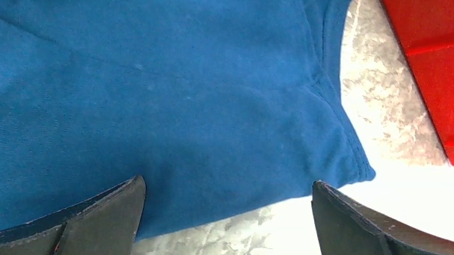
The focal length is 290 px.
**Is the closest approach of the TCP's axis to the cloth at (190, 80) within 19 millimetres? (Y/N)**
N

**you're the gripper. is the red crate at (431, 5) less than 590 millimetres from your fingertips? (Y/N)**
Y

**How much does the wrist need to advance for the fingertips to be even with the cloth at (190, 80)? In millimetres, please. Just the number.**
54

